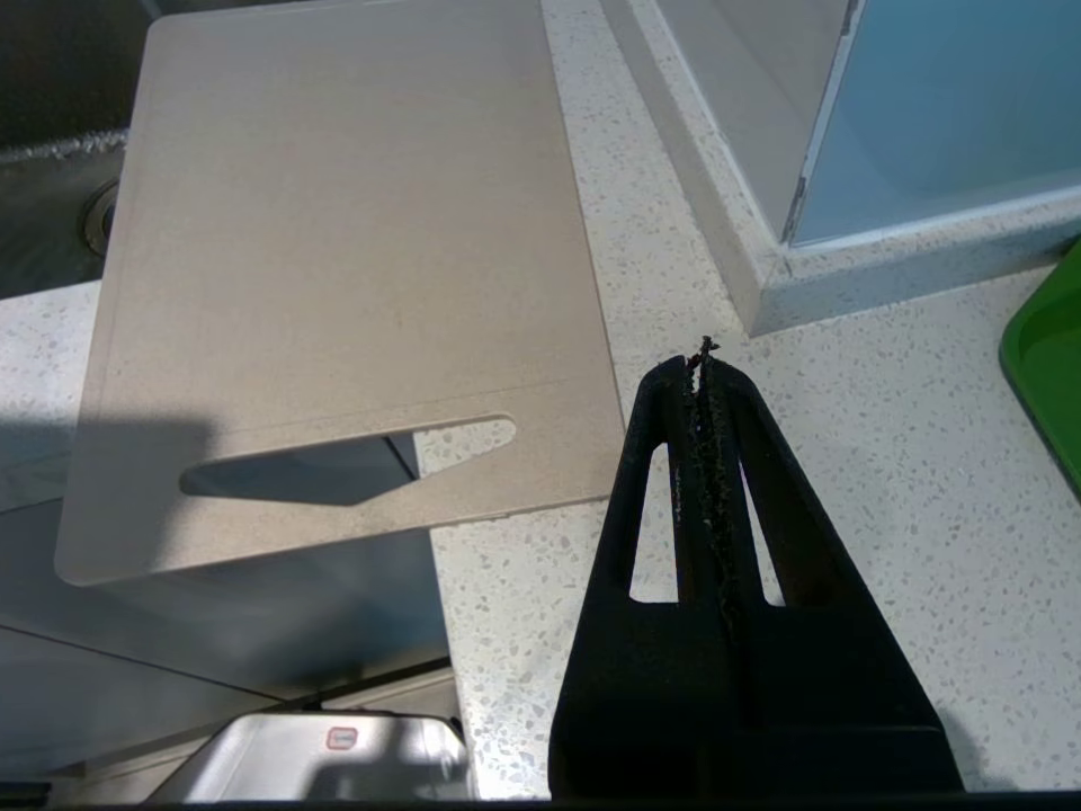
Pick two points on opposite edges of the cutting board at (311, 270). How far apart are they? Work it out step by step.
Actual span ≈ 24.8 cm
Edges: (100, 306), (583, 224)
Span in the image = √((583 − 100)² + (306 − 224)²) = 490 px
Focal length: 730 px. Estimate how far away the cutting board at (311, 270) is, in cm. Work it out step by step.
Distance = focal length × actual span / span in the image = 730 × 24.8 / 490 = 36.9 cm
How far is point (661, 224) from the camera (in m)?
0.398
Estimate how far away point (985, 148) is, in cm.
31.6
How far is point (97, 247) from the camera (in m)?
0.665
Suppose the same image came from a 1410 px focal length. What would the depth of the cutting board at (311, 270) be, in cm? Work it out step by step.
Distance = focal length × actual span / span in the image = 1410 × 24.8 / 490 = 71.4 cm
